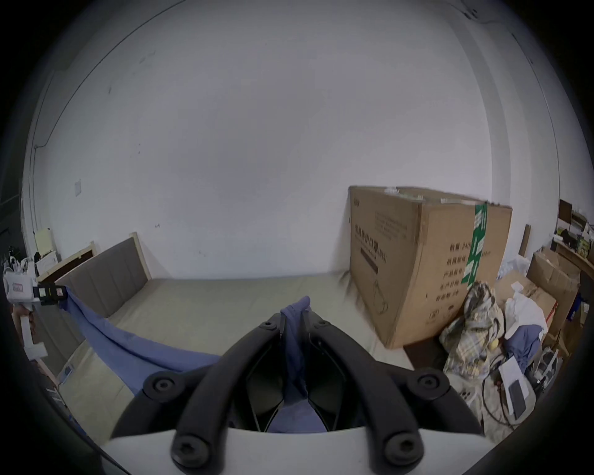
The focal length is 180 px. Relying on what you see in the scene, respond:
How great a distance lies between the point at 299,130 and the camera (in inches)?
31.81

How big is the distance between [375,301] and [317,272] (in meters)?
0.494

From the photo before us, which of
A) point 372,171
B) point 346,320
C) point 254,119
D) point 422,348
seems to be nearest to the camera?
point 422,348

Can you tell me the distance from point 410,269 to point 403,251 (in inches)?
2.05

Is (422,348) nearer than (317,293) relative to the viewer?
Yes

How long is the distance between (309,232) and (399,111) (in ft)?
3.054

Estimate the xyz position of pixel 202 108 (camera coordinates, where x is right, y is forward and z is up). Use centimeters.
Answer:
(-54.0, 73.3, 74.1)

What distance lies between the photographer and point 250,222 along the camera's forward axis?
96.5cm

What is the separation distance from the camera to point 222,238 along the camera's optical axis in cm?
98.9

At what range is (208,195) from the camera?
35.60 inches

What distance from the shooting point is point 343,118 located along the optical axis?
2.569ft

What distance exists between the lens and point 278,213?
0.953 m

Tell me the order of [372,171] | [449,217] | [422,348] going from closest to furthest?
[449,217] → [422,348] → [372,171]

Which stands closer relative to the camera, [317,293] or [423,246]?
[423,246]

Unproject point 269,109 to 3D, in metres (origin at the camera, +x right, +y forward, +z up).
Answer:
(-0.147, 0.763, 0.681)

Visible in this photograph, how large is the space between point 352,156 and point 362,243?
0.486 m

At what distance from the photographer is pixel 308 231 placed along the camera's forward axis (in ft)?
3.250

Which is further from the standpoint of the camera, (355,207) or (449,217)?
(355,207)

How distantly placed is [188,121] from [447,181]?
5.587 ft

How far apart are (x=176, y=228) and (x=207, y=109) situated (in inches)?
29.77

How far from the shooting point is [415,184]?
898mm

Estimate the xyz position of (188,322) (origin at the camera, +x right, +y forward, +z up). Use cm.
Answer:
(-50.5, 66.0, -39.5)

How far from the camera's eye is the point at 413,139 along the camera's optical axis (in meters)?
0.804
